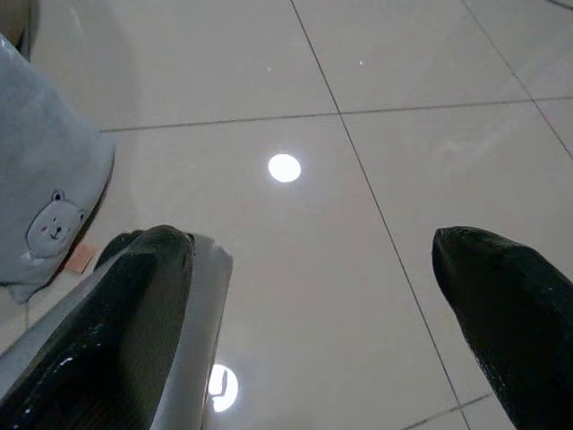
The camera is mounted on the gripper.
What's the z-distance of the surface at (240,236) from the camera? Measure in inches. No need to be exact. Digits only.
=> 22
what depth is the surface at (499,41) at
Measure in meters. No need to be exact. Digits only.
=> 1.02
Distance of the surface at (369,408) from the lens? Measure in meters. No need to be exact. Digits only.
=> 0.49
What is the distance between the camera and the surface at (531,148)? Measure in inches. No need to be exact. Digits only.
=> 34
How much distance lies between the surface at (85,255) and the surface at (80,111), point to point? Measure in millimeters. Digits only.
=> 250
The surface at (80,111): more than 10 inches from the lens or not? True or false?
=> true
